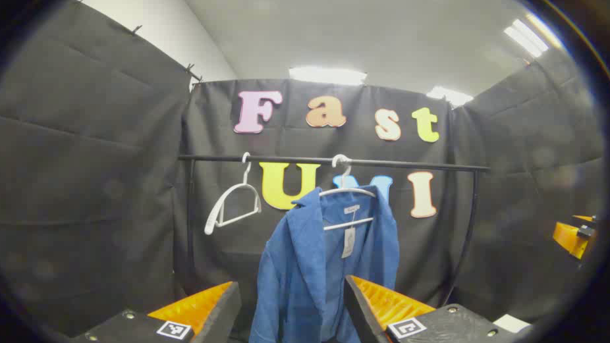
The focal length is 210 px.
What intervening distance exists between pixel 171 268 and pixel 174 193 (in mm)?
485

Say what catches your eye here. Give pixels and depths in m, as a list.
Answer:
- black rail (329,161): 0.540 m
- blue jacket (323,264): 0.363 m

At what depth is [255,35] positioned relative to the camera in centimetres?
204.1

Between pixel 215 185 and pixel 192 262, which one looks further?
pixel 215 185

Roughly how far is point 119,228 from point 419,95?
1.977m

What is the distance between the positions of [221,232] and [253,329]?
746mm

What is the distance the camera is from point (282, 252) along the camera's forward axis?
399 mm

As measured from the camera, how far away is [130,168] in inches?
28.82

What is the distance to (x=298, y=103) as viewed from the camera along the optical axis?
4.042 ft

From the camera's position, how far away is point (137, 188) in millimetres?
765

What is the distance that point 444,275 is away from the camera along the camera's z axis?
1.023 m

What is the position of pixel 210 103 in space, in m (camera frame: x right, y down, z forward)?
(-0.594, -0.502, 1.177)

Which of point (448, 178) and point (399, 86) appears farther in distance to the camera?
point (399, 86)

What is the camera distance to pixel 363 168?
3.868 feet

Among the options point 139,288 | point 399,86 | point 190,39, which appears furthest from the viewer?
point 399,86

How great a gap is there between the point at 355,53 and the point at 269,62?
125.7cm

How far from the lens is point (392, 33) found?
1756mm

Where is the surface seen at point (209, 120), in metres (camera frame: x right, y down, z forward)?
(-0.577, -0.360, 1.149)
